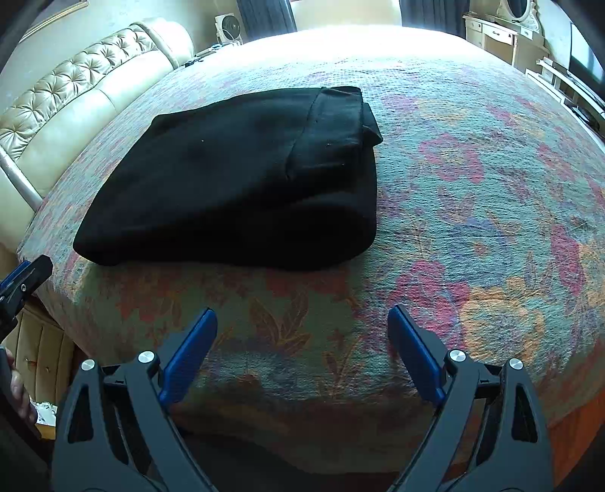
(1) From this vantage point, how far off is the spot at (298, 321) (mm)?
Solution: 134mm
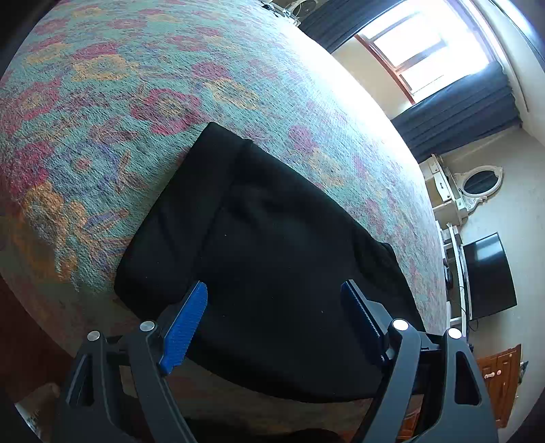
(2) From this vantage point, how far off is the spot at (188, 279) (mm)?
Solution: 103mm
